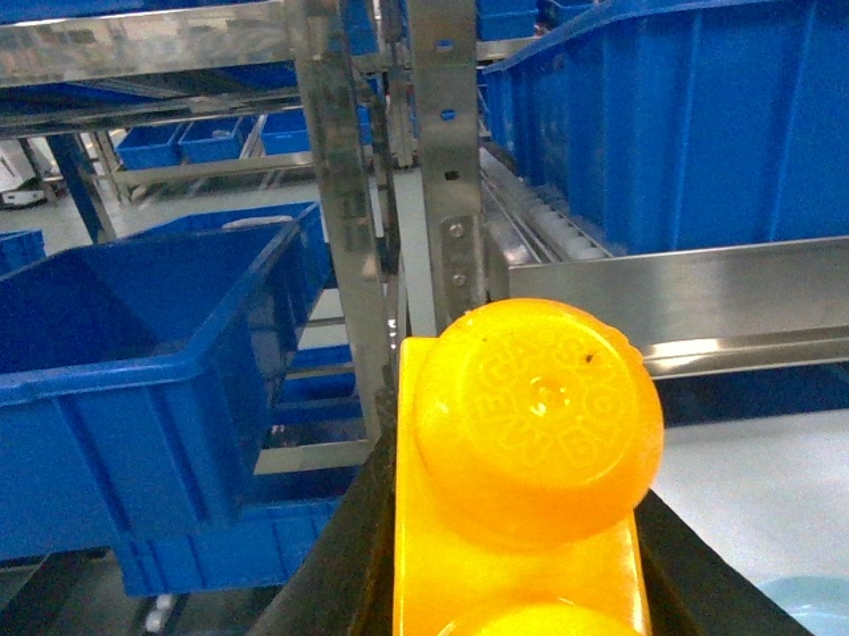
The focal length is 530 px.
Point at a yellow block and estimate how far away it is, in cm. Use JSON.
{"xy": [532, 424], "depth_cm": 6.1}
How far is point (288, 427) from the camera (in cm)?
62.5
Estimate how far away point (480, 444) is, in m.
0.060
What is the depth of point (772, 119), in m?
0.335
